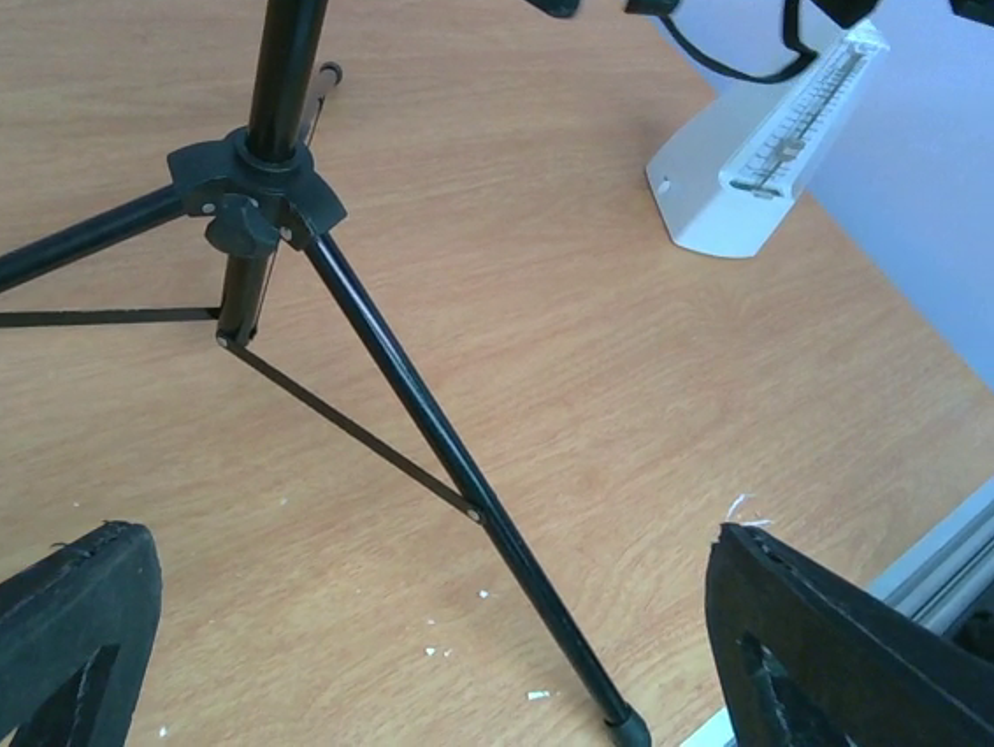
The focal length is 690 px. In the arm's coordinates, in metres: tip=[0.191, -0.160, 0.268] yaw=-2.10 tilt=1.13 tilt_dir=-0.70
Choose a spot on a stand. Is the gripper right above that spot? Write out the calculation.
Stand: at (252, 180)
Where the gripper would land: (227, 745)
Error right in the picture ≈ -0.040 m, ignoring height (the point only appears right of the landing spot because of the viewpoint)
Error up in the picture ≈ 0.165 m
Picture right, in the arm's axes = (cos(yaw), sin(yaw)) = (cos(-2.10), sin(-2.10)) = (-0.505, -0.863)
Picture up, in the arm's axes = (-sin(yaw), cos(yaw)) = (0.863, -0.505)
Move = error right × picture right + error up × picture up = -0.040 × (-0.505, -0.863) + 0.165 × (0.863, -0.505) = (0.163, -0.049) m
New position = tip + move = (0.191, -0.160) + (0.163, -0.049) = (0.354, -0.209) m
Distance to move = √(0.163² + (-0.049)²) = 0.170 m
Lined up (within 0.02 m)? 0.170 ≥ 0.02, so no
